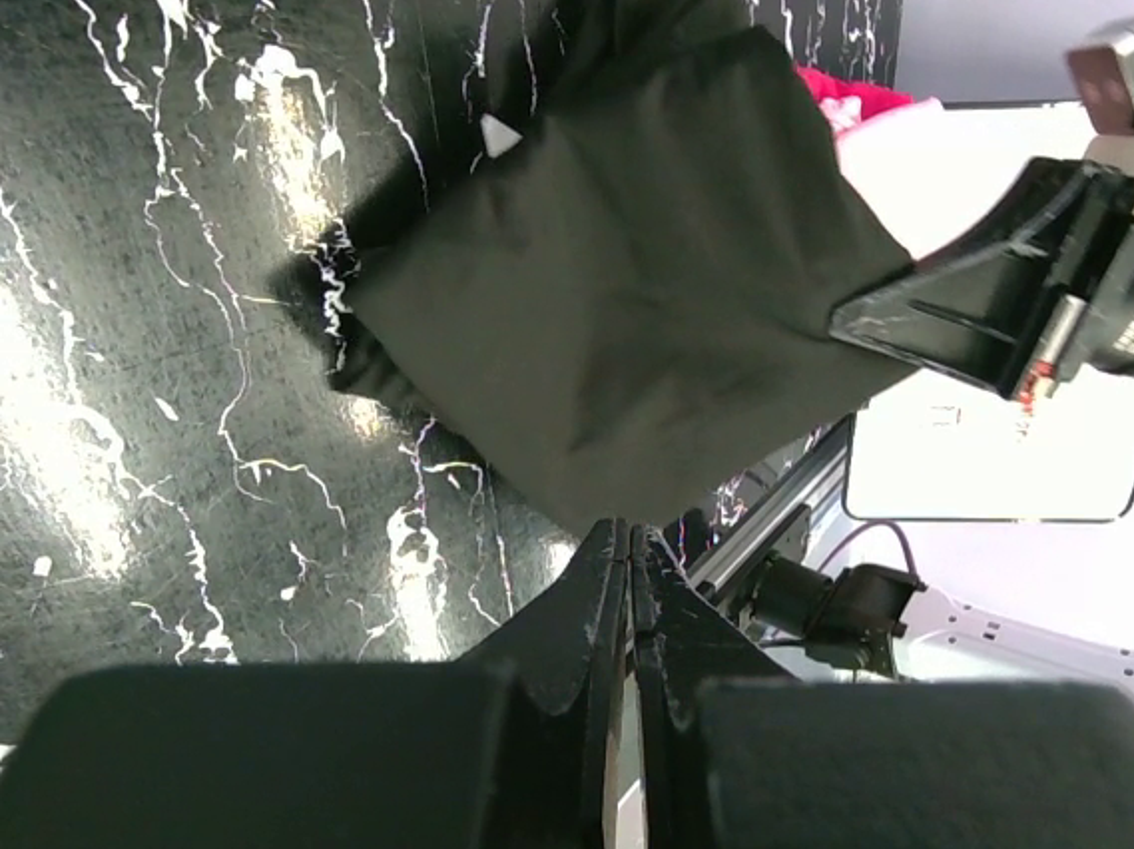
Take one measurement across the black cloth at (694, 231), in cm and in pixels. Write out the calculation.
True span ≈ 21.4 cm
Edge pixels: (517, 487), (799, 81)
Span in pixels = sqrt((799 - 517)^2 + (487 - 81)^2) = 494 px
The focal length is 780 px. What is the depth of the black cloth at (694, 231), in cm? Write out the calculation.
Distance = focal length * true span / span in pixels = 780 * 21.4 / 494 = 33.8 cm
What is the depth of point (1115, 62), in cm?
30.8
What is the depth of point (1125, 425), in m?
0.748
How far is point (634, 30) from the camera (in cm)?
36.2
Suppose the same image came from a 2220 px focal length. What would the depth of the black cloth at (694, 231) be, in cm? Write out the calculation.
Distance = focal length * true span / span in pixels = 2220 * 21.4 / 494 = 96.2 cm
